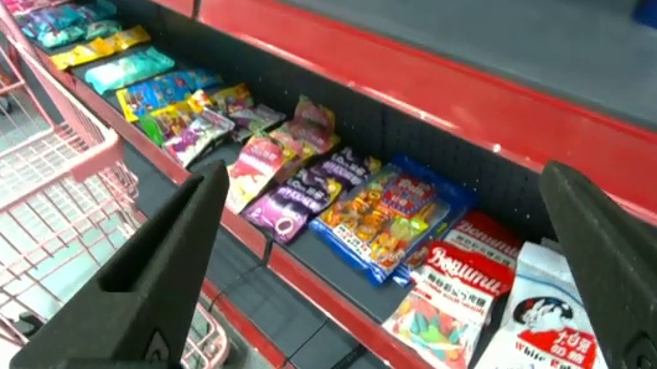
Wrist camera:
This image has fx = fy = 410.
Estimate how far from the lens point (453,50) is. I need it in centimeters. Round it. 25
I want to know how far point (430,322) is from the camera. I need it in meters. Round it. 0.55
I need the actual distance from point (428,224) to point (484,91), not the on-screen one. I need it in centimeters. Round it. 44
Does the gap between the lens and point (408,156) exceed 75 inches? nope
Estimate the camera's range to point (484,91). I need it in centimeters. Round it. 23
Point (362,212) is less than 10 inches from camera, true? nope
